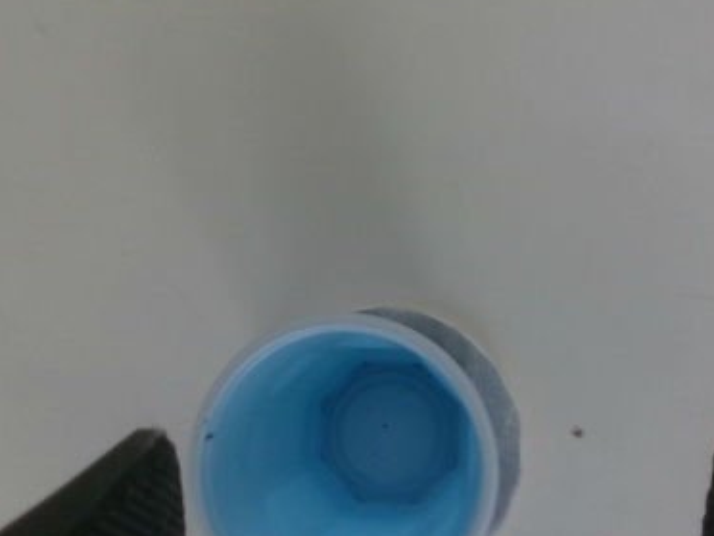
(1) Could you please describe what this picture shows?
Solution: The picture looks down at a blue cup on a plain, pale surface, with a grey rounded shape showing beside its rim and dark gripper parts at the edges of the view.
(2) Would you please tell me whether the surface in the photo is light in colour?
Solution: Yes, the surface is light in colour.
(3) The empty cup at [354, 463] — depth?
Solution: 27.8 cm
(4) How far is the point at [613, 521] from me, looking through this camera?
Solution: 27.4 cm
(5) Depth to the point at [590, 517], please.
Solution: 27.5 cm
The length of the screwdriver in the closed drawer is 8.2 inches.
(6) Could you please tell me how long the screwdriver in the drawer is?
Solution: 8.2 inches
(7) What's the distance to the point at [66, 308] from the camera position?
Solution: 30.7 cm
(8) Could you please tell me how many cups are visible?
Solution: There is one cup.
